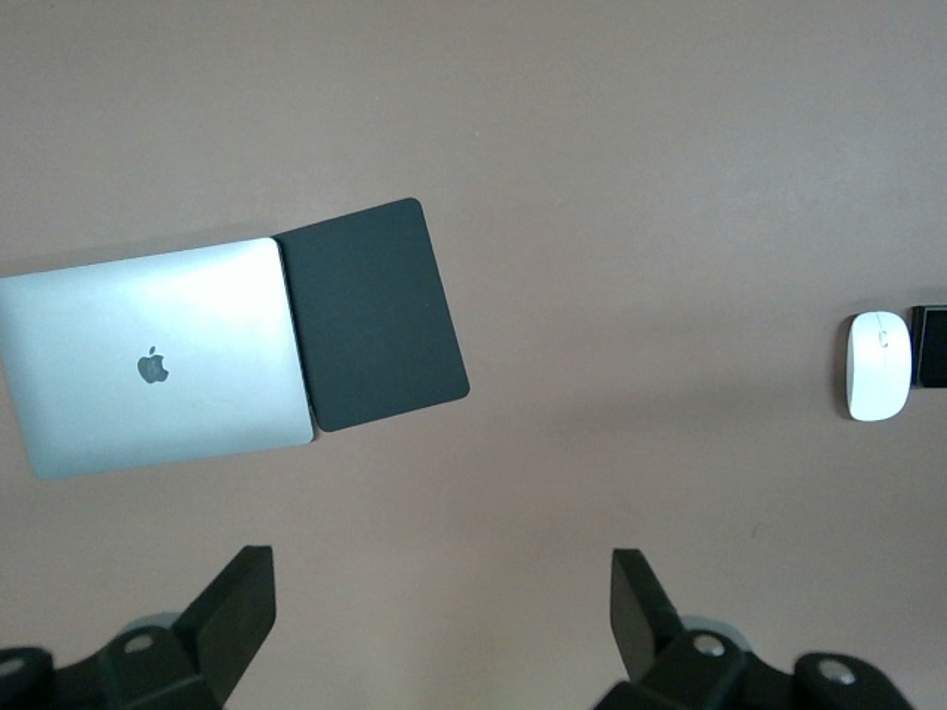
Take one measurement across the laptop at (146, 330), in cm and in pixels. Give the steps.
Actual size ≈ 21.0 cm
Opposite edges: (136, 259), (167, 462)
Size in the image = √((167 − 136)² + (462 − 259)²) = 205 px
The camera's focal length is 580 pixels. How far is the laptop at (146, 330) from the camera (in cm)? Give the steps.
Distance = focal length × actual size ÷ size in the image = 580 × 21.0 ÷ 205 = 59.4 cm
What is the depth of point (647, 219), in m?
0.569
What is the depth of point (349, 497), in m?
0.607
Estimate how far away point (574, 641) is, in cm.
62.9
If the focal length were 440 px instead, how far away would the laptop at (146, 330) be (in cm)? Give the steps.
Distance = focal length × actual size ÷ size in the image = 440 × 21.0 ÷ 205 = 45.1 cm
